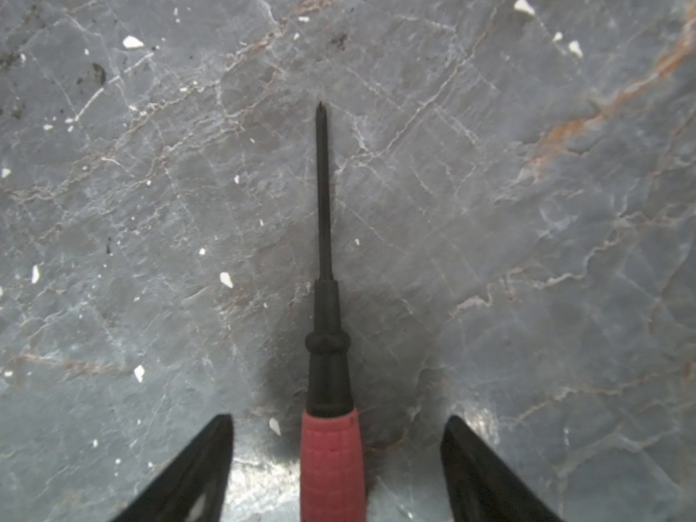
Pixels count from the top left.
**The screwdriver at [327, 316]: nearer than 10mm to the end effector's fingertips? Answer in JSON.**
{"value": false}

